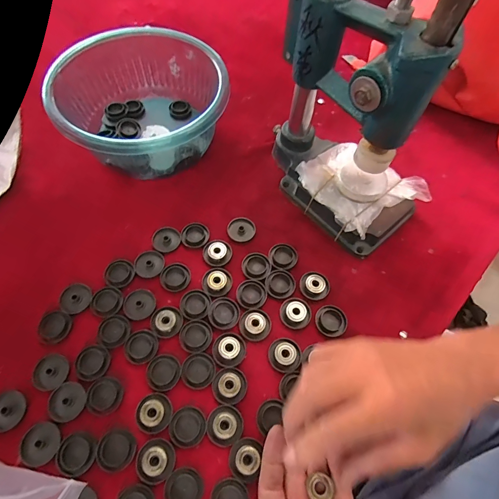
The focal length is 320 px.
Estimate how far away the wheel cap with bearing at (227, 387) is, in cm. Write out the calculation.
Endpoints: (229, 368), (229, 405)
Actual span ≈ 3.5 cm
Span in pixels = 405 - 368 = 37 px
Depth = focal length · actual span / span in pixels = 320 · 3.5 / 37 = 30.3 cm
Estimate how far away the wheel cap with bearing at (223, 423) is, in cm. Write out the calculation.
Endpoints: (225, 405), (225, 447)
Actual span ≈ 3.8 cm
Span in pixels = 447 - 405 = 42 px
Depth = focal length · actual span / span in pixels = 320 · 3.8 / 42 = 29.0 cm
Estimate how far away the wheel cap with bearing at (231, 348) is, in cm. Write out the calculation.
Endpoints: (229, 333), (229, 367)
Actual span ≈ 3.4 cm
Span in pixels = 367 - 333 = 34 px
Depth = focal length · actual span / span in pixels = 320 · 3.4 / 34 = 32.0 cm
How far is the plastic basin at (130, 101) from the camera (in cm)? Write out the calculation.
Endpoints: (41, 100), (228, 100)
Actual span ≈ 24.8 cm
Span in pixels = 228 - 41 = 187 px
Depth = focal length · actual span / span in pixels = 320 · 24.8 / 187 = 42.4 cm
